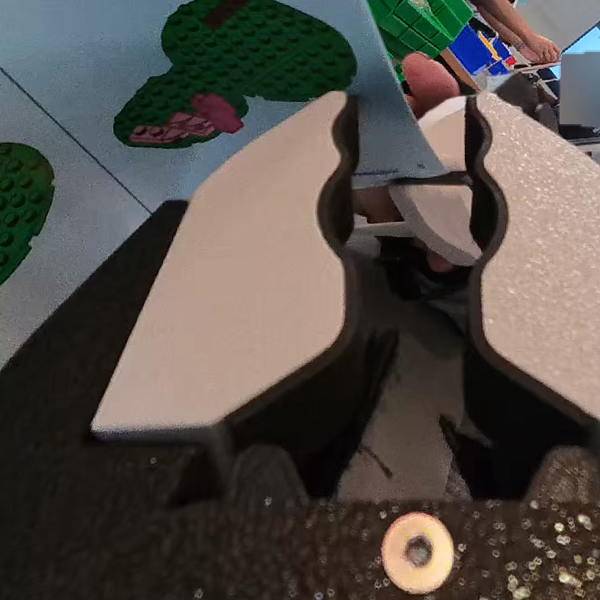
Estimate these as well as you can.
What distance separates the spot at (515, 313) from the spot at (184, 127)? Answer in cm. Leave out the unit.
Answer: 10.1
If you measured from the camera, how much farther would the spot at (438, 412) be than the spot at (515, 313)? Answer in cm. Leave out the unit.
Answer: 22.3
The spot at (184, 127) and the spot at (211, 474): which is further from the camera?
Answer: spot at (184, 127)
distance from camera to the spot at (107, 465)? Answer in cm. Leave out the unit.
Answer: 7.0
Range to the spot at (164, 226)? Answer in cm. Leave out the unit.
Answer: 9.4
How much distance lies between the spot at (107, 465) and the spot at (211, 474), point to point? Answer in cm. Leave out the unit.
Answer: 1.0
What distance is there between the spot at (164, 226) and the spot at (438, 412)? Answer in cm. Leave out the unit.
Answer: 23.1
